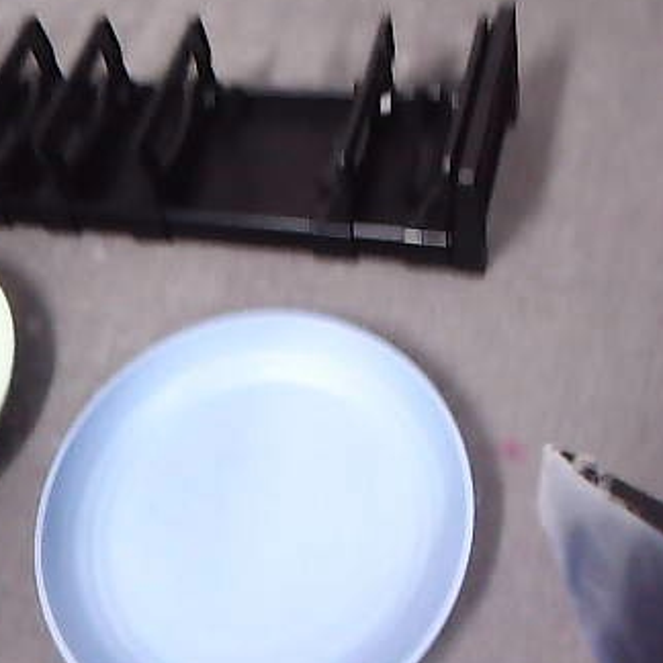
how should the end effector move to reach the plate at <256, 520>, relative to itself
A: right by 5 millimeters, then up by 183 millimeters, then forward by 248 millimeters
B: right by 5 millimeters, then down by 183 millimeters, then forward by 248 millimeters

B

